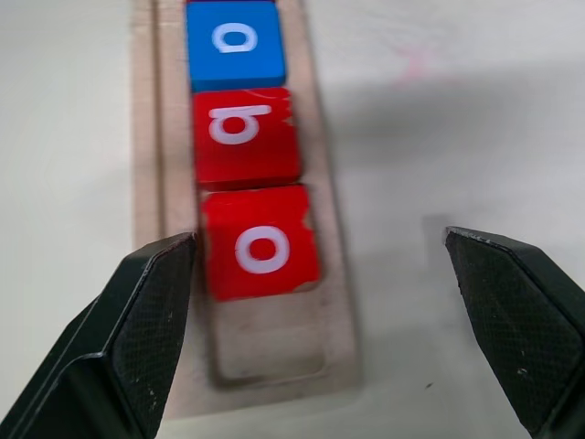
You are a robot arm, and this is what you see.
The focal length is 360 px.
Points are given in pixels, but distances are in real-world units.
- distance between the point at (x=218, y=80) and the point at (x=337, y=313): 3.5 in.
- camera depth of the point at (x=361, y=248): 5.2 in.
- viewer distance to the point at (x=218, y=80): 4.9 in.
